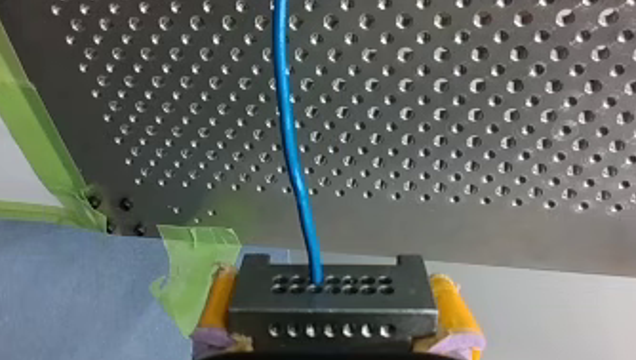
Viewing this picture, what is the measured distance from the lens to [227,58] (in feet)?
1.131

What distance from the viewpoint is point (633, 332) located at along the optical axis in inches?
25.23

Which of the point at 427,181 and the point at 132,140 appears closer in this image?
the point at 427,181

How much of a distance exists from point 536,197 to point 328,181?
0.139 metres

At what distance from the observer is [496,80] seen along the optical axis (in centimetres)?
32.0

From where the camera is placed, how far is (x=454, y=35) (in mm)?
306

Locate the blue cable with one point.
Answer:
(284,103)

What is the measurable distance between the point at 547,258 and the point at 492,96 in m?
0.144

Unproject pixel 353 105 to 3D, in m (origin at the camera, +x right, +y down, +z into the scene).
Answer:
(0.022, -0.045, 0.353)

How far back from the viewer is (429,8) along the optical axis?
11.73 inches

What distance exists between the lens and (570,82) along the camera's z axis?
12.15 inches

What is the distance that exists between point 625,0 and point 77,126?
0.351 metres

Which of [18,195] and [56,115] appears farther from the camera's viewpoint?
[18,195]

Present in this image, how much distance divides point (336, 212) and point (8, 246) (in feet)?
1.307

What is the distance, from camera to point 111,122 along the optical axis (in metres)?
0.407

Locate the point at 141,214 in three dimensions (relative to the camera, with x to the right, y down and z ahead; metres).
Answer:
(-0.143, 0.028, 0.469)

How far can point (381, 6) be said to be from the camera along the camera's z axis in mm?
305

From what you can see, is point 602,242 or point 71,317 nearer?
point 602,242
